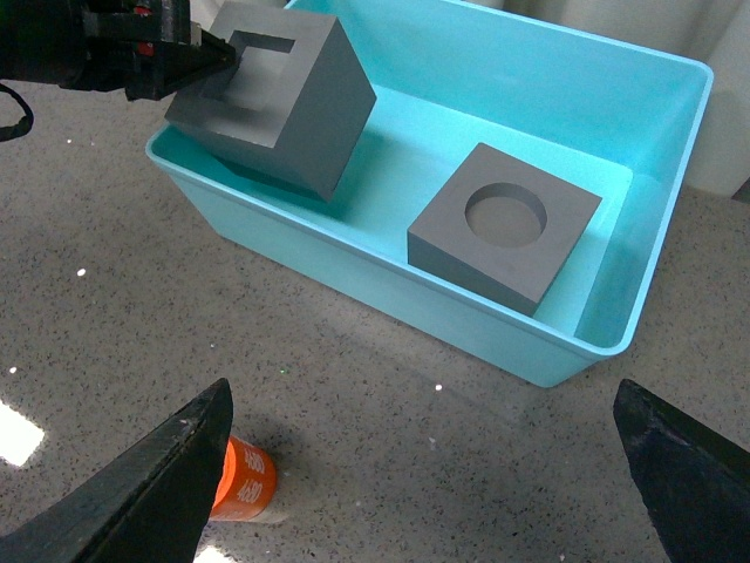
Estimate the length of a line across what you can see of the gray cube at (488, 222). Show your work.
Physical size ~ 8.9 cm
Edge pixels: (434, 198), (566, 258)
Size in the image = sqrt((566 - 434)**2 + (258 - 198)**2) = 145 px
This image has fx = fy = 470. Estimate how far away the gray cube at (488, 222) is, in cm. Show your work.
Distance from the camera = focal length * physical size / size in the image = 470 * 8.9 / 145 = 28.8 cm
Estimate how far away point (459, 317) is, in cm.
28.0
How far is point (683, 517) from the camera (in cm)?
8.0
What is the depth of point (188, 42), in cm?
25.0
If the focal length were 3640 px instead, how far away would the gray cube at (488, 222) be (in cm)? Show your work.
Distance from the camera = focal length * physical size / size in the image = 3640 * 8.9 / 145 = 223.4 cm
